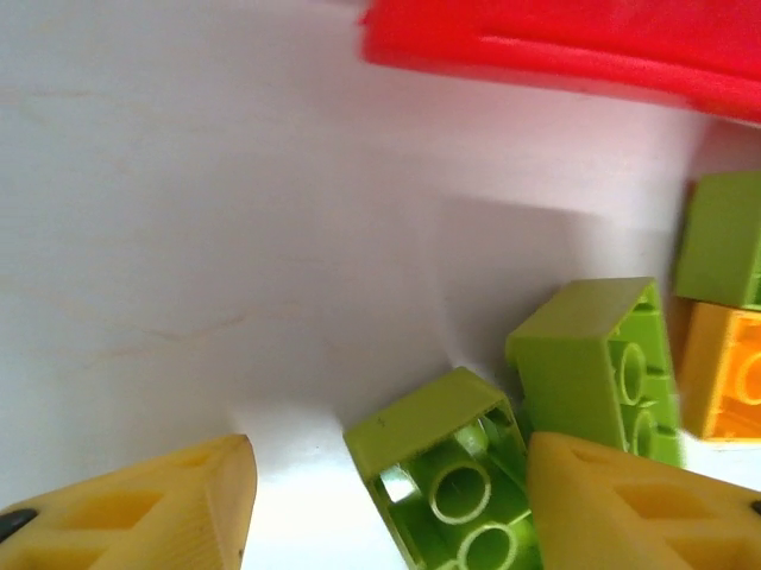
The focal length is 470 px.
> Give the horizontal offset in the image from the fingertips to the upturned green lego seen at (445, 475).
1 cm right
